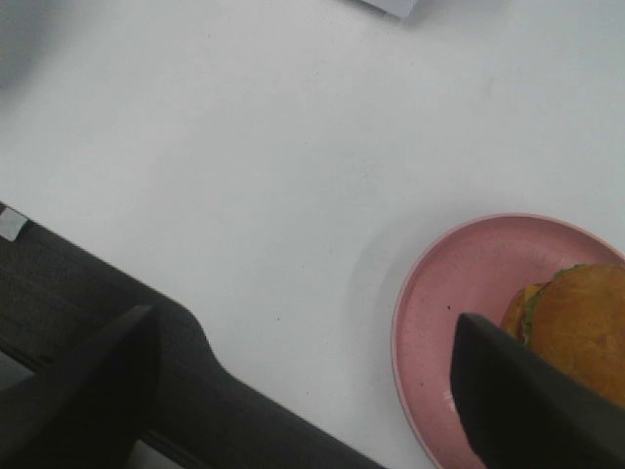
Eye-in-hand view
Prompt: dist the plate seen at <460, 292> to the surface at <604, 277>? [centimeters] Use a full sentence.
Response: From the plate seen at <460, 292> to the surface at <604, 277> it is 10.1 cm.

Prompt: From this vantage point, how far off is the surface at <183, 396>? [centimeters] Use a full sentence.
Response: Measured from the camera, the surface at <183, 396> is 105.9 cm away.

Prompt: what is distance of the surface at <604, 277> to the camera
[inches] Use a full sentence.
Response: Relative to the camera, the surface at <604, 277> sits at a depth of 11.5 in.

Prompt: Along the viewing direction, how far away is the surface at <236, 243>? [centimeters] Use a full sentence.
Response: The camera sees the surface at <236, 243> at a depth of 38.6 cm.

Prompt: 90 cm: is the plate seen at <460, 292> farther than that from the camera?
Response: No

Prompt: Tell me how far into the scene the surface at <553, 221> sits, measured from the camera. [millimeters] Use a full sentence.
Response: From the lens, the surface at <553, 221> is about 370 mm away.

